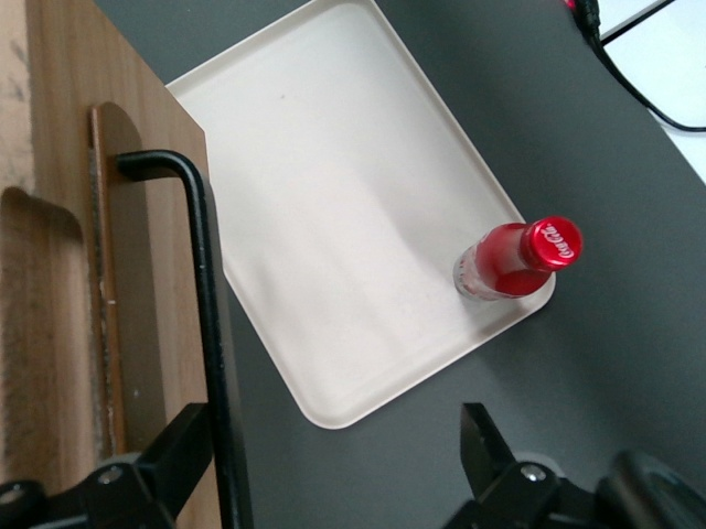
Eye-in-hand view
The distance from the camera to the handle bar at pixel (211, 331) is 14.1 cm.
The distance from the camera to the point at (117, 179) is 15.3 cm.
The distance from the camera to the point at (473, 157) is 41.9 cm.
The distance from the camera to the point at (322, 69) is 43.7 cm.
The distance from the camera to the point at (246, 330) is 41.4 cm.
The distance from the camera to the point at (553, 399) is 39.5 cm.
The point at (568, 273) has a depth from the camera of 40.6 cm.
